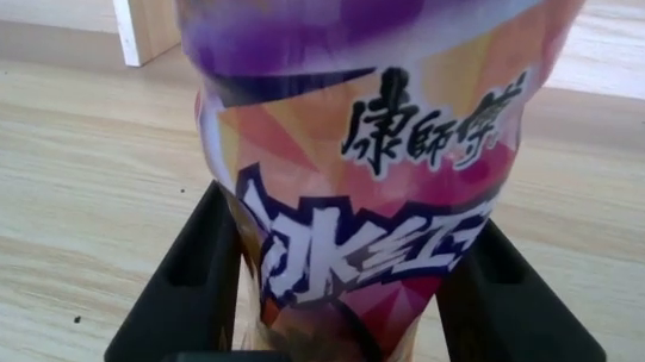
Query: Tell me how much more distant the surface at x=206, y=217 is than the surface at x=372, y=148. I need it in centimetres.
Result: about 3.6 cm
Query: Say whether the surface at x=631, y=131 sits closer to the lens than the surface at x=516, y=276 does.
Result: no
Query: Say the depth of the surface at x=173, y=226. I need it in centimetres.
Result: about 23.5 cm
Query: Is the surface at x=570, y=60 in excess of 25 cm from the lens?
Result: yes
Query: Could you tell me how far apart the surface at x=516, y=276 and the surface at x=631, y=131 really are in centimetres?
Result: about 41.3 cm
